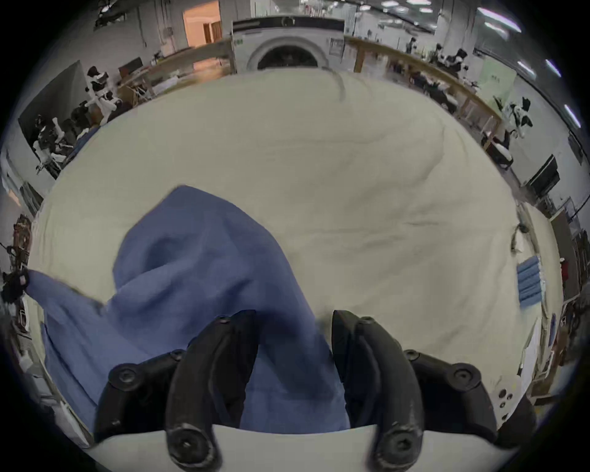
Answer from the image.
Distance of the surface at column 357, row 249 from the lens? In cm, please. Approx. 13.8 centimeters.
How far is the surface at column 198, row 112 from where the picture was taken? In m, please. Approx. 0.246 meters.
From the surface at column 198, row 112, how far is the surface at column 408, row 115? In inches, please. Approx. 16.7 inches.
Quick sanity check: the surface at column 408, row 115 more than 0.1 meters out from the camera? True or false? True.
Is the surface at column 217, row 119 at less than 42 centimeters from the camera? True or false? True.
